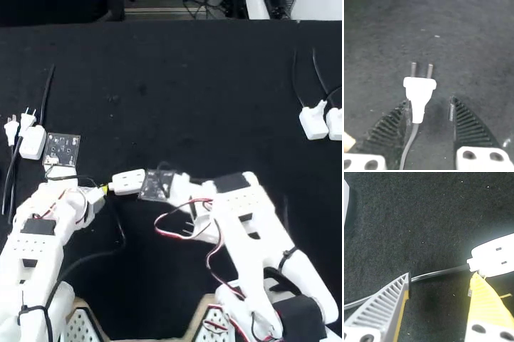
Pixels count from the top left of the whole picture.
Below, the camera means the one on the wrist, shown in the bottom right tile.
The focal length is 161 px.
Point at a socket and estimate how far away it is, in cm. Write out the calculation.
Location: (505, 254)
Endpoints: (496, 238), (508, 272)
Size in the image = √((508 − 496)² + (272 − 238)²) = 36 px
Real size ≈ 3.0 cm
Distance from the camera = focal length × real size ÷ size in the image = 161 × 3.0 ÷ 36 = 13.4 cm
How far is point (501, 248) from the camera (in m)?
0.136
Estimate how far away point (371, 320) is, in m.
0.077
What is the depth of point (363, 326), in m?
0.073
